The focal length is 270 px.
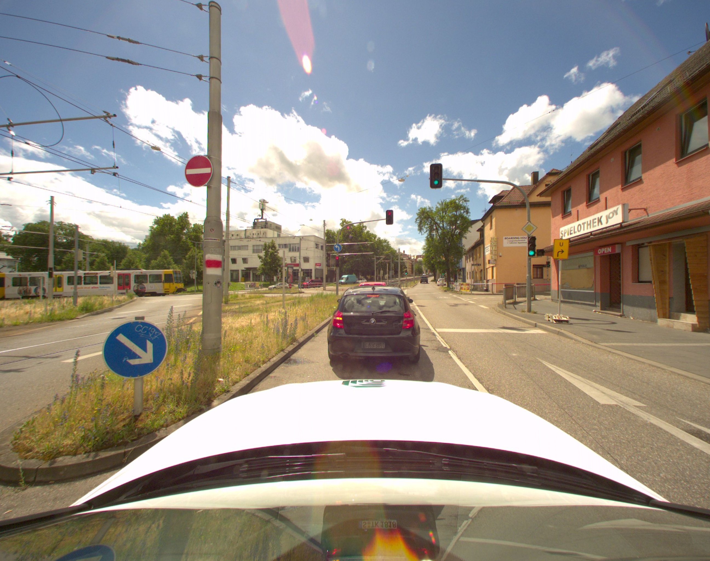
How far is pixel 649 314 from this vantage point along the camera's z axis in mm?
8715

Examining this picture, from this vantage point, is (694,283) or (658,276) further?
(658,276)

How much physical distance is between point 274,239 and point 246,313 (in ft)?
211

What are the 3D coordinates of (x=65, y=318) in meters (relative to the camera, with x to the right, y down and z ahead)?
(-12.17, 1.60, 10.98)

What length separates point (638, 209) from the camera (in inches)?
359

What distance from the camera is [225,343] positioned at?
5222 millimetres

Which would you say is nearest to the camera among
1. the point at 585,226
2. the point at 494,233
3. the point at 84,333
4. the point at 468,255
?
the point at 84,333

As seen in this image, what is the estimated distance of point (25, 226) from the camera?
61.6 metres

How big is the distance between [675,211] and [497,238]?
19545 millimetres

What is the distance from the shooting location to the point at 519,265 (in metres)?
25.7

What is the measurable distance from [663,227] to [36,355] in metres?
16.0

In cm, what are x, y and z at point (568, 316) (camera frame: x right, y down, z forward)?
(775, 137, 989)

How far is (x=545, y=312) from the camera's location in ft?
36.0

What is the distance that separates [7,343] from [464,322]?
13.1 meters

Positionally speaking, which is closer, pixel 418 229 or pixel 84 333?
pixel 84 333

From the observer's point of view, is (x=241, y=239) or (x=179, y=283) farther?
(x=241, y=239)

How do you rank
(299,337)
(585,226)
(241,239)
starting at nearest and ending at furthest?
1. (299,337)
2. (585,226)
3. (241,239)

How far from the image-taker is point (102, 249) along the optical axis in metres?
75.0

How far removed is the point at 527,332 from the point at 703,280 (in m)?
4.52

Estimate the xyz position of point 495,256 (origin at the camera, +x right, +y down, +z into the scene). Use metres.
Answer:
(13.24, -2.13, 25.93)

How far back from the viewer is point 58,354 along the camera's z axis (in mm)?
5870

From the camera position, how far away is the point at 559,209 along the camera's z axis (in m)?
14.4

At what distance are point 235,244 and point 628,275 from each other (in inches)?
3149
